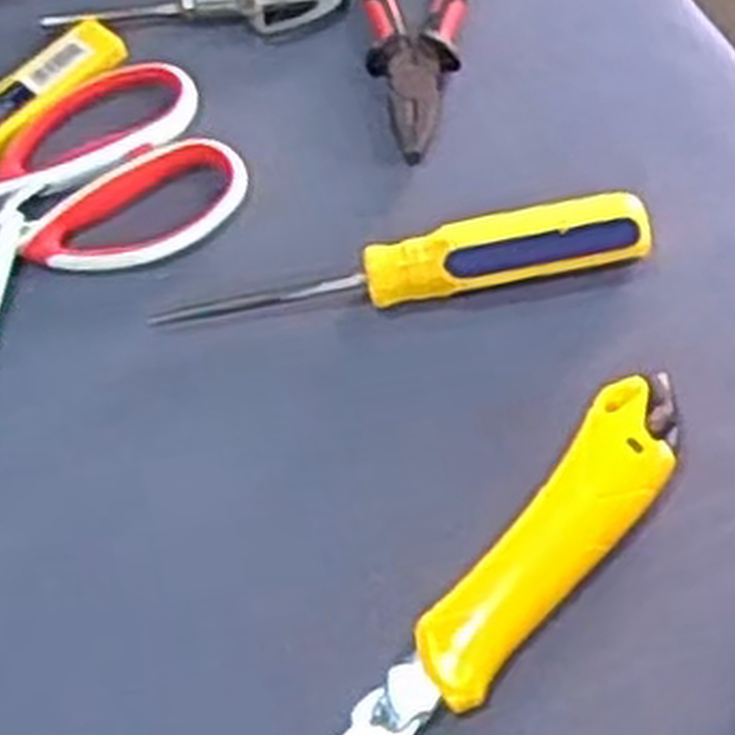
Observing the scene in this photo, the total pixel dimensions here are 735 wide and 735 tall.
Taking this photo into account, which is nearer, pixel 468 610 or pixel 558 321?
pixel 468 610

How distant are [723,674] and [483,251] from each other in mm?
180

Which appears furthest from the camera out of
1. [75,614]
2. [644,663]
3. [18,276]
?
[18,276]

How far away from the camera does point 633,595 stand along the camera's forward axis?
488mm

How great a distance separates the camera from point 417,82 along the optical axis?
0.600 meters

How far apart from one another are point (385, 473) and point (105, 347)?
125 mm

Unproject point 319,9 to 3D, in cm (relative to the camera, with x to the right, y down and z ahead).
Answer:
(-2.2, -16.4, 62.7)

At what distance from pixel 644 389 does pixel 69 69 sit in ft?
0.984

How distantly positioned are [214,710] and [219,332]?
14.5 cm

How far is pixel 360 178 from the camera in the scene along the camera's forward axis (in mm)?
586

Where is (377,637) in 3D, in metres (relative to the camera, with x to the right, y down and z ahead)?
(0.004, 0.095, 0.506)

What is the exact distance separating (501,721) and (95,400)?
0.658 ft

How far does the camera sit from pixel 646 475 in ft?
1.627

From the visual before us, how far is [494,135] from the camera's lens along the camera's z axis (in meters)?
0.595

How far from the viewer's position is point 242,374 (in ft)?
1.827

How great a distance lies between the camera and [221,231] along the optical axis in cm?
58.3

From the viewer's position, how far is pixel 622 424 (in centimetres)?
50.3

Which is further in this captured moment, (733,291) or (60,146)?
(60,146)

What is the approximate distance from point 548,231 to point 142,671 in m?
0.220

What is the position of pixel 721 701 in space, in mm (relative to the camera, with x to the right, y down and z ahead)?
(118, 112, 464)

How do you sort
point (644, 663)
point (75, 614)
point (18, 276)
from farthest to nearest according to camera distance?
point (18, 276)
point (75, 614)
point (644, 663)

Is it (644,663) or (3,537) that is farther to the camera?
(3,537)

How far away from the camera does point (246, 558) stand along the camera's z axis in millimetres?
525
